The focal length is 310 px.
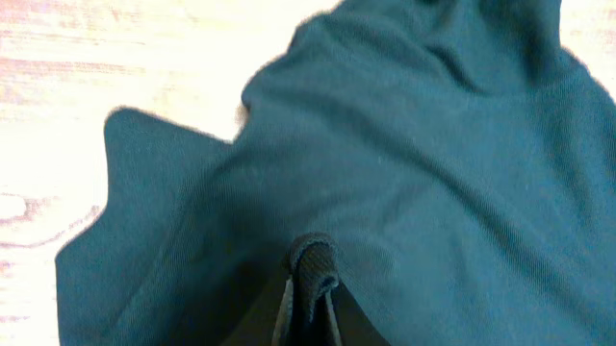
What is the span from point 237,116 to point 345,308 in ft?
0.515

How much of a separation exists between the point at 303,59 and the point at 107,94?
12.7 cm

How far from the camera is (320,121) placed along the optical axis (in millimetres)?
202

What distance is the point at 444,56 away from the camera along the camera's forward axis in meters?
0.217

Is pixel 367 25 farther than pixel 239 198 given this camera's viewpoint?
Yes

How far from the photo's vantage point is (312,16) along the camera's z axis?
8.72 inches

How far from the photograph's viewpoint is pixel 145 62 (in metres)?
0.203

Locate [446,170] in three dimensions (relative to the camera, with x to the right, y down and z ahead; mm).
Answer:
(87, -2, 199)

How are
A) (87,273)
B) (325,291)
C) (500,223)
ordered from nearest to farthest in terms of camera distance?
(325,291) → (87,273) → (500,223)

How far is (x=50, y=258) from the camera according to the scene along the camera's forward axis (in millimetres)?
171

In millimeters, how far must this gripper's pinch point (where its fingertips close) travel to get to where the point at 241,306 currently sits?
96

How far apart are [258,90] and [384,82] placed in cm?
8.5

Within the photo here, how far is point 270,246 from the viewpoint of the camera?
0.183m

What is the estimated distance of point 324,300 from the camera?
0.078 meters

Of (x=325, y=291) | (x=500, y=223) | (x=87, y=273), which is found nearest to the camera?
(x=325, y=291)

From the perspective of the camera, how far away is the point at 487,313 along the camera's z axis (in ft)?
0.603

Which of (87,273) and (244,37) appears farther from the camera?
(244,37)

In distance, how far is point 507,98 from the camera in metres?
0.219

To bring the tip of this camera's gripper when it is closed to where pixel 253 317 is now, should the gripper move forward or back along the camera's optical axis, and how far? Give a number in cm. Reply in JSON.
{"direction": "back", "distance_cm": 3.1}

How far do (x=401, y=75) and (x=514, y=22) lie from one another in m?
0.097

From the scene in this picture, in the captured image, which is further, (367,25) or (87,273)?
(367,25)

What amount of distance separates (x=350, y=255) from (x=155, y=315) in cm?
11.3

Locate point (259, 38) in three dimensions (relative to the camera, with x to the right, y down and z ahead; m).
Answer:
(-0.034, -0.093, 0.215)

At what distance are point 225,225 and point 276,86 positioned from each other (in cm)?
9.4

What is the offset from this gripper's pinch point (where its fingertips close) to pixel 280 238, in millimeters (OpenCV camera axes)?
(-16, 5, 89)

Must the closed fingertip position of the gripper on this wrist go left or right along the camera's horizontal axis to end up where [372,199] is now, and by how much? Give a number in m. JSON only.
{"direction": "right", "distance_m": 0.040}

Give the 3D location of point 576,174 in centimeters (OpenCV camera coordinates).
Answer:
(17.9, 0.0, 20.7)
